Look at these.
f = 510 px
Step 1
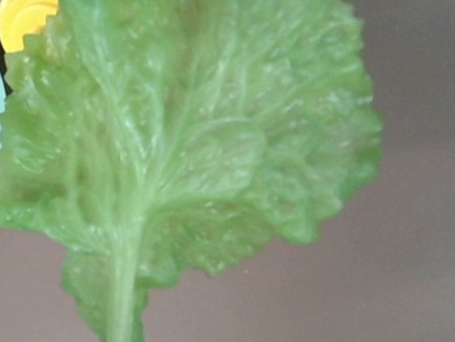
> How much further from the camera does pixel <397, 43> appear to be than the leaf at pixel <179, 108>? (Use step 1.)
That's about 253 mm.
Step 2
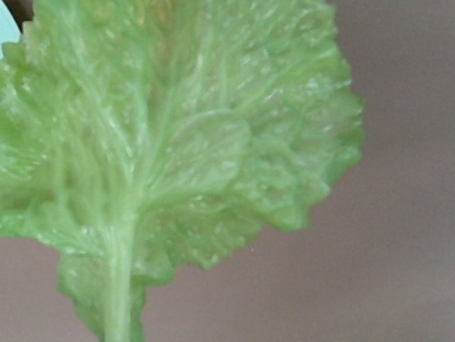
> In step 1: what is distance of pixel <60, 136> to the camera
134 mm from the camera.
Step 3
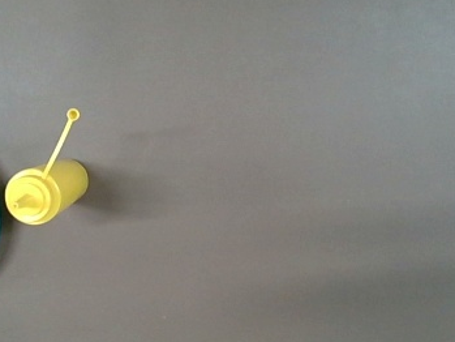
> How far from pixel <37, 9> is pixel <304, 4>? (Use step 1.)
About 120 mm apart.
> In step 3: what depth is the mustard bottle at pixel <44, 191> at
It's about 397 mm away.
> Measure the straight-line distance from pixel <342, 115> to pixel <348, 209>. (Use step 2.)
Looks like 358 mm.
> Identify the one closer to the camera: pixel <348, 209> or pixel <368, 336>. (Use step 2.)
I'd say pixel <348, 209>.
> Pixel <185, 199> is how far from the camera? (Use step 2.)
Maybe 136 mm.
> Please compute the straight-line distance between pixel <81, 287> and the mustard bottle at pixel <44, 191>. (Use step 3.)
Around 196 mm.
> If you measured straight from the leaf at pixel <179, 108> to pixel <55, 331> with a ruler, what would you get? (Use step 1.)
The distance is about 411 mm.
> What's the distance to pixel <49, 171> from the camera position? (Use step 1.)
Roughly 135 mm from the viewpoint.
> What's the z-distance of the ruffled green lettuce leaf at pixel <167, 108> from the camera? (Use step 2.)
126 mm, roughly.
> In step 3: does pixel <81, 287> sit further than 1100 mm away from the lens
Nope.
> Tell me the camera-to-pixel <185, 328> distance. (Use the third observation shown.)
I'd say 569 mm.
